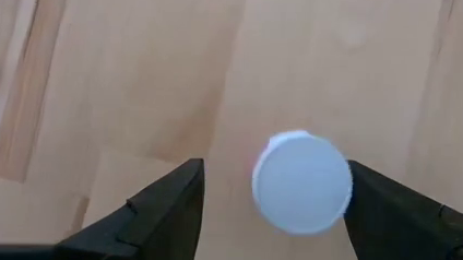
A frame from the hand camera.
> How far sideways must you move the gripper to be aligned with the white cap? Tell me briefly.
0.004m right or so.
